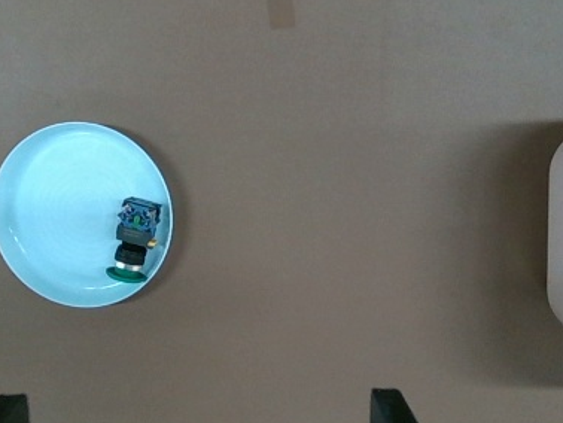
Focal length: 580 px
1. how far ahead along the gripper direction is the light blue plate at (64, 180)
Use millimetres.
415
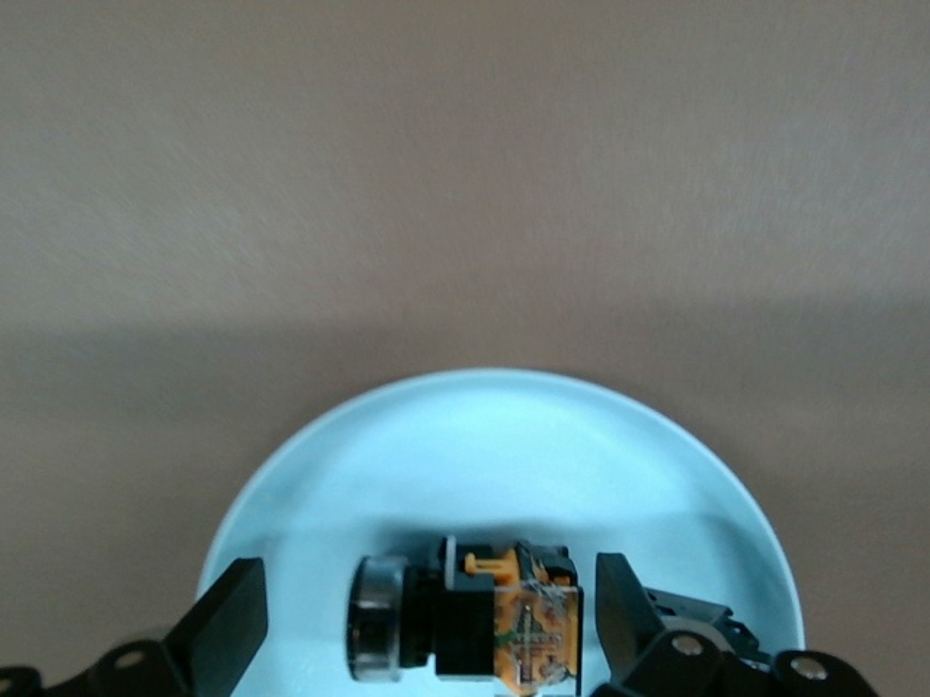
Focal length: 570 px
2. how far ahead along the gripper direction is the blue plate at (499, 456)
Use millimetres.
16
